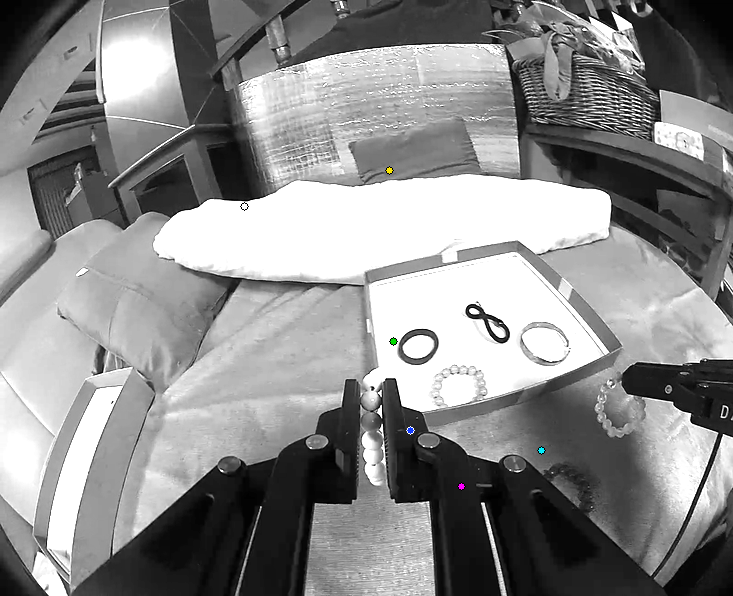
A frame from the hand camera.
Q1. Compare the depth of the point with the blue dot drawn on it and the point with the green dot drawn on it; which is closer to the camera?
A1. point with the blue dot drawn on it

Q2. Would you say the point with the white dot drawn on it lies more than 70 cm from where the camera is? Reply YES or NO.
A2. NO

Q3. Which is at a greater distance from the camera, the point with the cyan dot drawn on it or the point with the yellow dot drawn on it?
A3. point with the yellow dot drawn on it

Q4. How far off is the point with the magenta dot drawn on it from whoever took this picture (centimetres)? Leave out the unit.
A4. 5.9

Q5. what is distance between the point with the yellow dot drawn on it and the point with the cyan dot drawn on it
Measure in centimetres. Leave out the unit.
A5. 86.9

